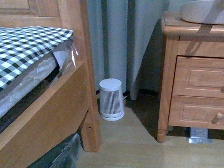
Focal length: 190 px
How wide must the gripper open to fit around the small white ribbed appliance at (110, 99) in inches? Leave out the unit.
4.6
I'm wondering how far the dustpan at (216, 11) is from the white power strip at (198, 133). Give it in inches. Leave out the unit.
20.9
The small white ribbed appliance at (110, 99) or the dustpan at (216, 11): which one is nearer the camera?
dustpan
